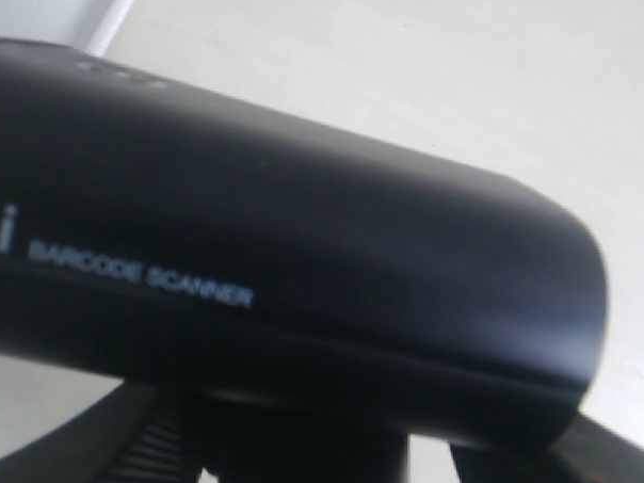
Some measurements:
<question>Depth to the tray at pixel [96, 6], please.</question>
<answer>9.1 inches</answer>
<question>Need to know the nearer one: the spot at pixel [384, 176] or the spot at pixel [488, 84].</question>
<answer>the spot at pixel [384, 176]</answer>
<question>camera to the spot at pixel [412, 321] longer than camera to the spot at pixel [583, 86]? (yes/no)</question>
<answer>no</answer>
<question>From where this photo was taken, how far away is the spot at pixel [16, 401]?</question>
<answer>8.6 inches</answer>
<question>how far away is the spot at pixel [15, 22] from the camera in this shot</question>
<answer>8.9 inches</answer>
<question>Tell me the distance between the camera and the spot at pixel [599, 226].</question>
<answer>10.3 inches</answer>
<question>How far is the tray at pixel [96, 6] located from the spot at pixel [16, 401]?</question>
<answer>6.7 inches</answer>
<question>Measure the spot at pixel [412, 321] to the spot at pixel [15, 22], straight line.</question>
<answer>9.5 inches</answer>
